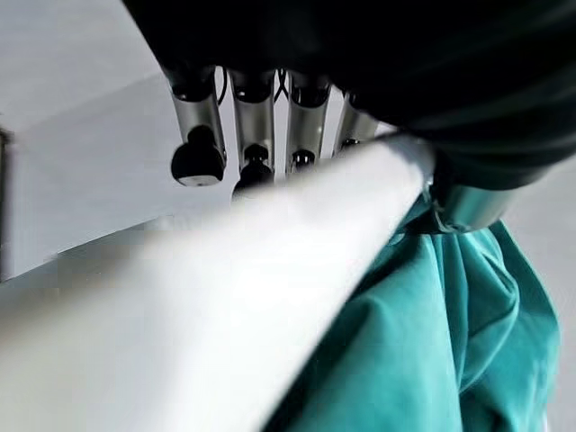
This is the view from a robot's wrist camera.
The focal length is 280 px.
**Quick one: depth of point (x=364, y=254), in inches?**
Approximately 3.3 inches.

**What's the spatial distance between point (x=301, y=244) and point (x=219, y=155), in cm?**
I'd say 8.0 centimetres.

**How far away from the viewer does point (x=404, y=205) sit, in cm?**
Point (x=404, y=205) sits about 9.5 centimetres away.

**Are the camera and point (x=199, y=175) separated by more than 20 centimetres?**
No

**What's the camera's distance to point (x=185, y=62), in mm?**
I'd estimate 73 millimetres.

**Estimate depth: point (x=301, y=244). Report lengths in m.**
The camera is 0.068 metres from point (x=301, y=244).

